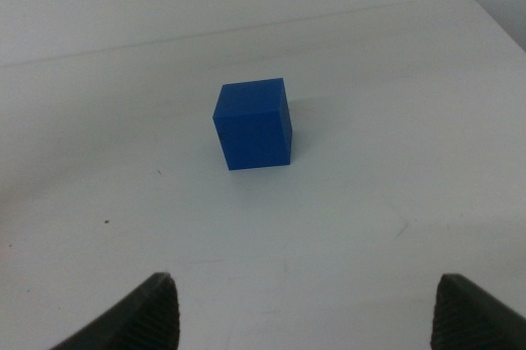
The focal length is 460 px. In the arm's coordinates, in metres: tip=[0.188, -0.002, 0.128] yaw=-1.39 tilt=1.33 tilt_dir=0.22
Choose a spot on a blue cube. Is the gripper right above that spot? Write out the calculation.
Blue cube: pixel (252, 117)
Where the gripper would land: below the image
Gap right in the image ~ -0.036 m
Gap up in the image ~ 0.223 m
Image right, in the arm's axes = (cos(yaw), sin(yaw)) = (cos(-1.39), sin(-1.39)) = (0.180, -0.984)
Image up, in the arm's axes = (-sin(yaw), cos(yaw)) = (0.984, 0.180)
Move = gap right * image right + gap up * image up = -0.036 * (0.180, -0.984) + 0.223 * (0.984, 0.180) = (0.213, 0.076) m
Goal = tip + move = (0.188, -0.002) + (0.213, 0.076) = (0.401, 0.074) m
Length of the move = sqrt(0.213**2 + 0.076**2) = 0.226 m
Lined up (within 0.02 m)? 0.226 >= 0.02, so no
